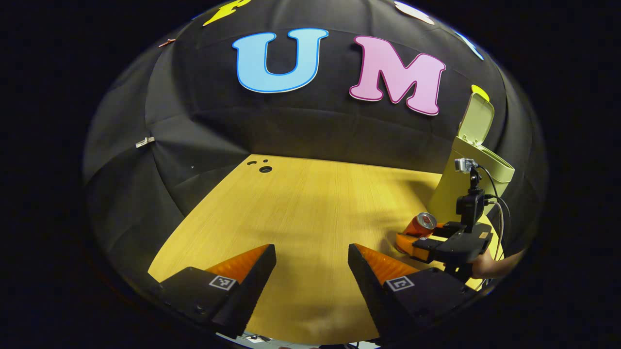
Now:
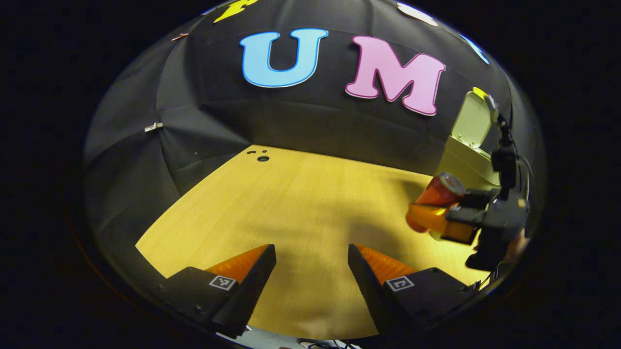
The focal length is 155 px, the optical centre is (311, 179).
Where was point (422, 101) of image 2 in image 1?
[425, 101]
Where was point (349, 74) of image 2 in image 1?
[352, 77]
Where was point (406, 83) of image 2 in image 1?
[410, 84]
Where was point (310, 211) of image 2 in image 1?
[327, 224]
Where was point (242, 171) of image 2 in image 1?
[244, 184]
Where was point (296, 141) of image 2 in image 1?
[299, 149]
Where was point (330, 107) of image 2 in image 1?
[334, 111]
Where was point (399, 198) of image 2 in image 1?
[407, 199]
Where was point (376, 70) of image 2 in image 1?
[380, 71]
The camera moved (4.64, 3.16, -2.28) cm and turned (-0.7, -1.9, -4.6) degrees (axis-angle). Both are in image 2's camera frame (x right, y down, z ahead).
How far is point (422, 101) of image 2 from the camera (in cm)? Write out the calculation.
In image 1: (425, 101)
Lens distortion: too large to triangulate
Estimated depth: about 37.9 cm
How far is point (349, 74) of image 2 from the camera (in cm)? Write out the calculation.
In image 1: (352, 77)
Lens distortion: too large to triangulate
Estimated depth: about 39.5 cm
